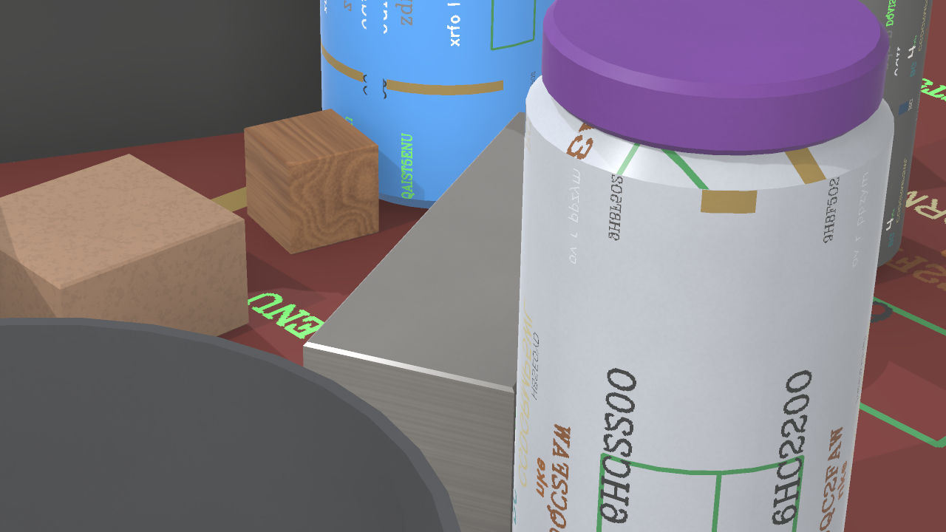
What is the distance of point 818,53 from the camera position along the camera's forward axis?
1.334 feet

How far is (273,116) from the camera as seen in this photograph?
733 mm

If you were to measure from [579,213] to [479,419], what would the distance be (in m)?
0.091

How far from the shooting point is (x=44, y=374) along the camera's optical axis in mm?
430

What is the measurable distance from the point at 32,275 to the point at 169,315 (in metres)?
0.042

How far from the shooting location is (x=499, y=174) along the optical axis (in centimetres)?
58.1

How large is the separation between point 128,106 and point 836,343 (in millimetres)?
353

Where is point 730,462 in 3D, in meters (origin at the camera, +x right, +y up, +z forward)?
(0.053, -0.041, 0.428)

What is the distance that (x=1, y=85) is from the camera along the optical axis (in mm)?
694

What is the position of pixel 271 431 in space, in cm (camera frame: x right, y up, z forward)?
(-4.1, -3.4, 42.1)

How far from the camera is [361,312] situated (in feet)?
1.679

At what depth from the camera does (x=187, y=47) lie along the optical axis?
0.710 metres

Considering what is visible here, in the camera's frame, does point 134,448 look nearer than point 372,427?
No

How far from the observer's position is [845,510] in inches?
18.35

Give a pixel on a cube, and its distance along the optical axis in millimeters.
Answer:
(312, 180), 644 millimeters

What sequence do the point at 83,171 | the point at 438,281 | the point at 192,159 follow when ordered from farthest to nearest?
the point at 192,159
the point at 83,171
the point at 438,281

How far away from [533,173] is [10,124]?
32.4 cm

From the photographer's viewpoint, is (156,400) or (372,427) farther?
(156,400)
